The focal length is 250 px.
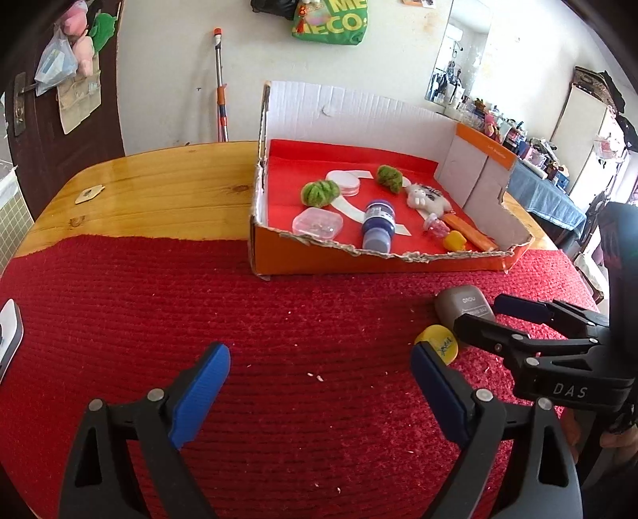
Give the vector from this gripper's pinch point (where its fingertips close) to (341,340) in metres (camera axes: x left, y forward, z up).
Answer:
(-0.013, 0.015, -0.004)

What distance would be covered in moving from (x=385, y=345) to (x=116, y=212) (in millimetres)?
298

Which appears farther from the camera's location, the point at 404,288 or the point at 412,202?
the point at 412,202

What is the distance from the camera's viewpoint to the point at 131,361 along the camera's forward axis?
0.11 m

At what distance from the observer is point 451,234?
0.21m

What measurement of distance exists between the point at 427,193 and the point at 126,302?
325 millimetres

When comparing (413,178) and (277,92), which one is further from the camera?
(413,178)

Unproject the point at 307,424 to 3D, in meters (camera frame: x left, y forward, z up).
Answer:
(0.007, 0.111, -0.076)

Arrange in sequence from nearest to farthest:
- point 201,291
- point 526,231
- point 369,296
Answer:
point 201,291 < point 369,296 < point 526,231

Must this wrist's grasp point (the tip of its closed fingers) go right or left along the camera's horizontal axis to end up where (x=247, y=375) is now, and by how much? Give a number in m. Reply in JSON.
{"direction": "left", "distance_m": 0.040}

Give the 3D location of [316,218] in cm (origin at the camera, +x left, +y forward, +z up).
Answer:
(0.3, 18.9, 4.6)

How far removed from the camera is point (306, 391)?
0.403 ft

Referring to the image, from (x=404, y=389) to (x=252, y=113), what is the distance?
1339 mm

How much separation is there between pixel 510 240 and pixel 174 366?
0.33 meters

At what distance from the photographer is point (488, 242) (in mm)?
218

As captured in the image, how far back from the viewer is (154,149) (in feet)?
3.42

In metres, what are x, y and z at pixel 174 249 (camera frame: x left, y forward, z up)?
(0.117, 0.171, 0.022)

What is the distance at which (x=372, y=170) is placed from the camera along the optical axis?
311 millimetres

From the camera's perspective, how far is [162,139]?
101.2 cm

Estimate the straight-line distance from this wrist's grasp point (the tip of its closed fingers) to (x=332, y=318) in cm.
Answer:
2.7

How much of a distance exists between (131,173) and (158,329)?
0.28 meters

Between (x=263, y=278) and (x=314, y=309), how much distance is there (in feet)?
0.14

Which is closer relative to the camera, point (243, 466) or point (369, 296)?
point (243, 466)

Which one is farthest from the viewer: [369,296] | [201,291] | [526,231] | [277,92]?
[277,92]

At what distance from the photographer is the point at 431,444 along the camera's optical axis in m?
0.11

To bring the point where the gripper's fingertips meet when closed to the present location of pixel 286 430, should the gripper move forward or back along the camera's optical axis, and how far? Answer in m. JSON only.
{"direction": "back", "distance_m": 0.023}

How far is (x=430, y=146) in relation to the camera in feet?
0.99
